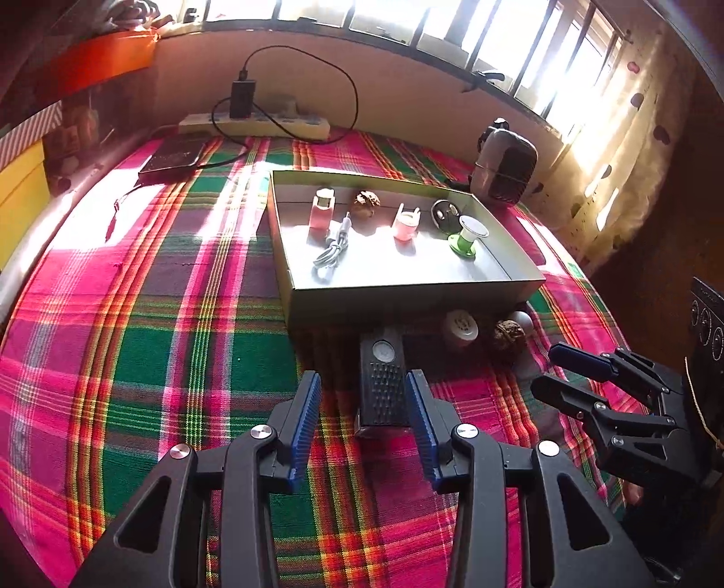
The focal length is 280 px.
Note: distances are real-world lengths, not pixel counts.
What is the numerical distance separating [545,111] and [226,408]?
0.899m

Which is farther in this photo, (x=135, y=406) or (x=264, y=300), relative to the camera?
(x=264, y=300)

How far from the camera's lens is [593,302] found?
33.3 cm

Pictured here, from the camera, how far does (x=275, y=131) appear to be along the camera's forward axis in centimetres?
36.5

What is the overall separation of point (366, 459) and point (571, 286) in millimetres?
389

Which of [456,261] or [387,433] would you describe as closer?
[387,433]

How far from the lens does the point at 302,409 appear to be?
0.092 m

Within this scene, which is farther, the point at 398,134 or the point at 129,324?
the point at 398,134

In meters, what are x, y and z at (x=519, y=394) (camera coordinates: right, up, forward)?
(0.120, -0.066, 0.181)

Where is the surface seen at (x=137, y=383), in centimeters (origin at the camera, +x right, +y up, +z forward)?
(-12.5, -4.2, 11.3)

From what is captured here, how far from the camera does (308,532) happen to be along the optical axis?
0.318 feet

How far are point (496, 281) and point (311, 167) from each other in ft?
0.848

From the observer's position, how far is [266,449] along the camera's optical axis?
0.072m

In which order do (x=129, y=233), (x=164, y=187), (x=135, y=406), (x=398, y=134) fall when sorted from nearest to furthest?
(x=135, y=406), (x=129, y=233), (x=164, y=187), (x=398, y=134)

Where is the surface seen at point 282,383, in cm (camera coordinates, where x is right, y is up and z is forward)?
(-4.3, -4.1, 14.3)

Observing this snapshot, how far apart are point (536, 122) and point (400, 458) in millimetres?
820

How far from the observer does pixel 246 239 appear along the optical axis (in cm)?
20.5

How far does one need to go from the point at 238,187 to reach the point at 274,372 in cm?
20.6

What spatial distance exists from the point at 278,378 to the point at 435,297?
4.43 inches

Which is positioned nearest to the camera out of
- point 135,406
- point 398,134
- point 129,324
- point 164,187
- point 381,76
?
point 135,406

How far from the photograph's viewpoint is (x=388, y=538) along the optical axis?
0.335 feet

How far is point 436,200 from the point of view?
303mm

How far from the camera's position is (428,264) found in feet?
0.806
